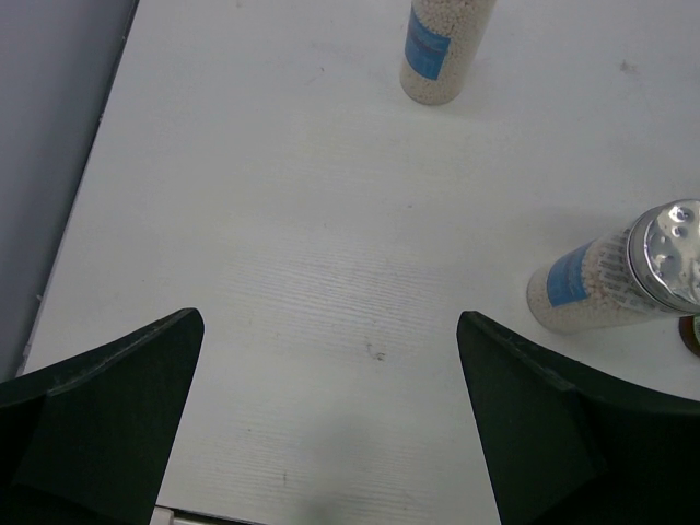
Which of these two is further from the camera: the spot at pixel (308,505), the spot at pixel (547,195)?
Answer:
Of the spot at pixel (308,505) and the spot at pixel (547,195), the camera is farther from the spot at pixel (547,195).
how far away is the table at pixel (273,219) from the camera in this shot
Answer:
By my estimate, the table at pixel (273,219) is 36.8 cm from the camera.
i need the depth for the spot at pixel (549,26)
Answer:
In camera coordinates, the spot at pixel (549,26) has a depth of 40.4 cm.
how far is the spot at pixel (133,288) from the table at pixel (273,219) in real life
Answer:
From the table at pixel (273,219) to the spot at pixel (133,288) it is 13.1 cm.
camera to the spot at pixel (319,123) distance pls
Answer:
The range from the camera to the spot at pixel (319,123) is 38.6 cm.
